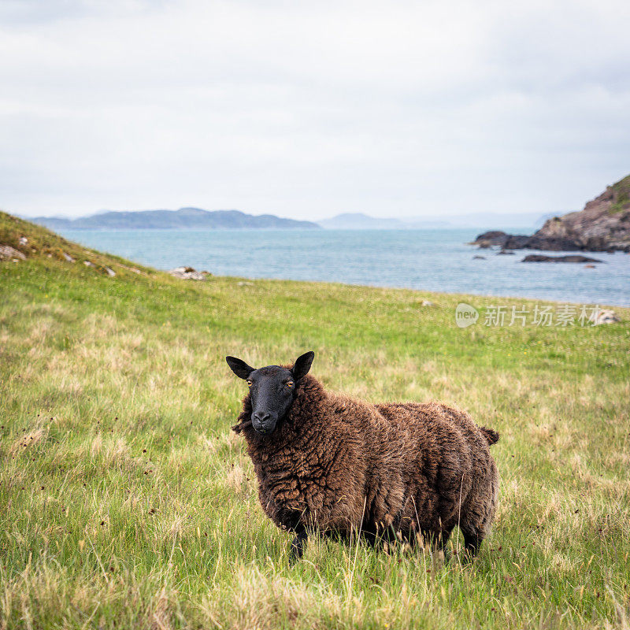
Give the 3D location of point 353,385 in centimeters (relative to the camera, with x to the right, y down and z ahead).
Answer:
(90, 166, 1064)

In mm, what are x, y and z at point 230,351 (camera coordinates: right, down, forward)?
(-2513, 1087, 13422)

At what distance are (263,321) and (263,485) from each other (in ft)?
53.5

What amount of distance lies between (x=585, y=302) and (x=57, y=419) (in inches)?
1843

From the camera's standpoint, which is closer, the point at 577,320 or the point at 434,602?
the point at 434,602

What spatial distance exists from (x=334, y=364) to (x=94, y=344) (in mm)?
6456

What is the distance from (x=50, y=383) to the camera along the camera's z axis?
8016 mm

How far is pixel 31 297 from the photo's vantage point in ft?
49.6

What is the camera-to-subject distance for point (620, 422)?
366 inches

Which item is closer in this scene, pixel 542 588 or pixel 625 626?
pixel 625 626

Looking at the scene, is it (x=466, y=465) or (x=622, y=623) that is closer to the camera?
(x=622, y=623)

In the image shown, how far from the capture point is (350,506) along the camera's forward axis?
3756 millimetres

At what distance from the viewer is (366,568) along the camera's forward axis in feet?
11.6

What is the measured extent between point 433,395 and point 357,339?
800cm

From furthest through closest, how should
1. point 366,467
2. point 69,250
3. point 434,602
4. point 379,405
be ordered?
point 69,250
point 379,405
point 366,467
point 434,602

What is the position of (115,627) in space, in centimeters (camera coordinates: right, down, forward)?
(-120, 187, 271)

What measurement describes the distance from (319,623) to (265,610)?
1.08 ft

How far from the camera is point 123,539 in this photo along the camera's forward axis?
13.0 ft

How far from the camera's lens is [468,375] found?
43.5ft

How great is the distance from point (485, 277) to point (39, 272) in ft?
209

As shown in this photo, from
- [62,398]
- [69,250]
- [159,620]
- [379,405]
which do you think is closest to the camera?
[159,620]

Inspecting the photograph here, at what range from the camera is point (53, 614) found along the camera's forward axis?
2762mm

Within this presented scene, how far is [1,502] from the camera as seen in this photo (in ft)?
14.5
